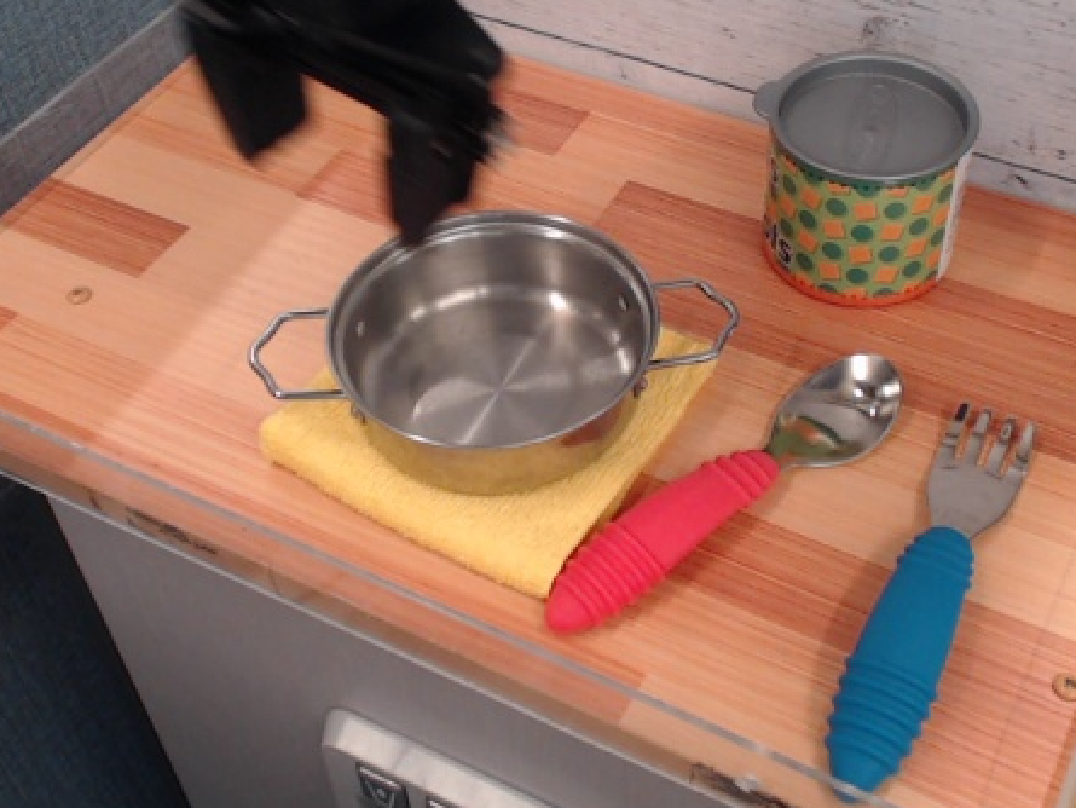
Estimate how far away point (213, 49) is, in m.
0.382
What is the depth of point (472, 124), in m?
0.359
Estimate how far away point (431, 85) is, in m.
0.357
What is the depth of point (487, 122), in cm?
36.0
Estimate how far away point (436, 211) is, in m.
0.398
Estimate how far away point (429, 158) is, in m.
0.363
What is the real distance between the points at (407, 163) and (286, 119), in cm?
7.1
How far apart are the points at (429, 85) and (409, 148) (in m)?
0.017
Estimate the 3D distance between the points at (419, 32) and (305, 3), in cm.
2.8
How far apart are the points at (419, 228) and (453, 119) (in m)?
0.039
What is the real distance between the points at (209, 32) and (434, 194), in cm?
7.1
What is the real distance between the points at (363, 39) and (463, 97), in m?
0.028
